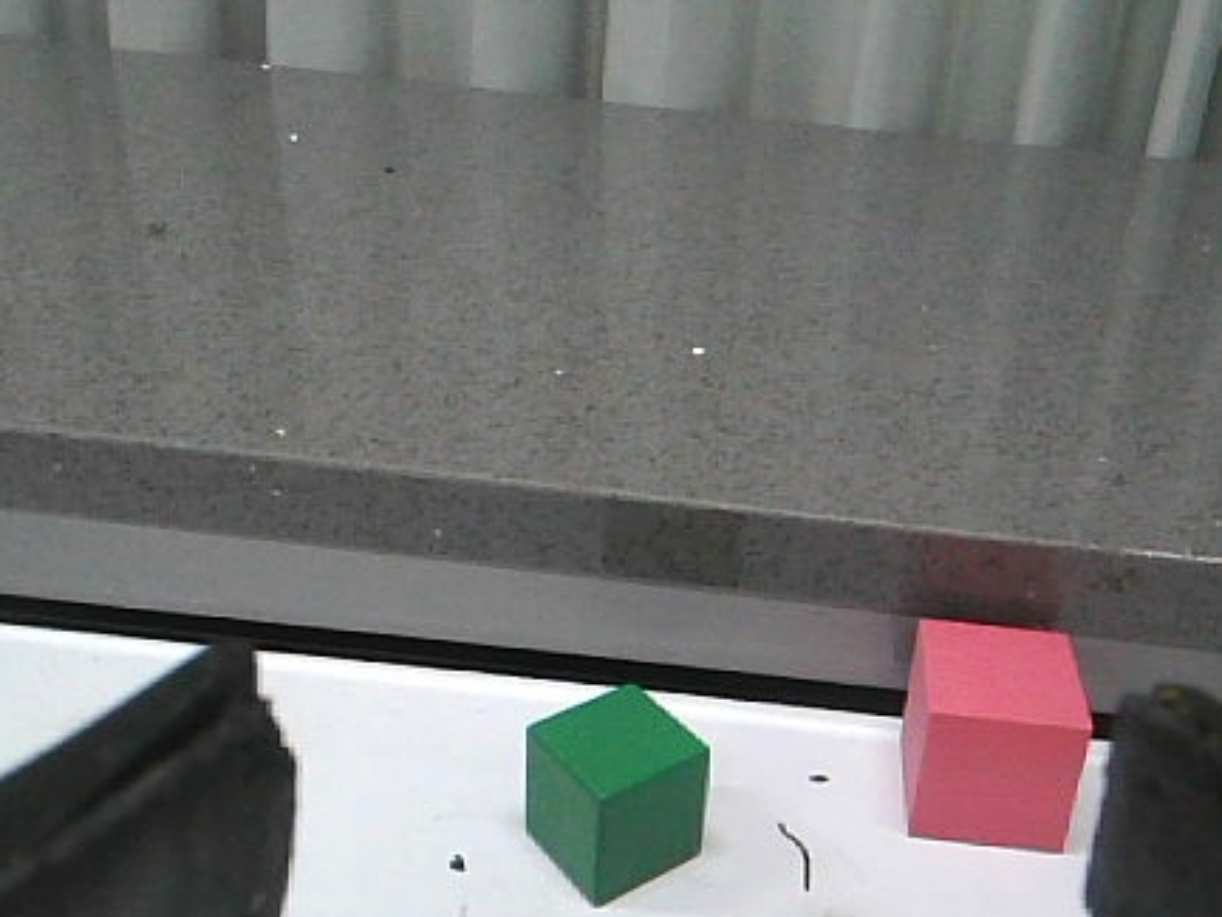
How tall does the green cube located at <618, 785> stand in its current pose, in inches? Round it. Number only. 2
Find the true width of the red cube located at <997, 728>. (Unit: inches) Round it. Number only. 3
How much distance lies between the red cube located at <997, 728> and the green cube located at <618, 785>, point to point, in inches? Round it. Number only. 6
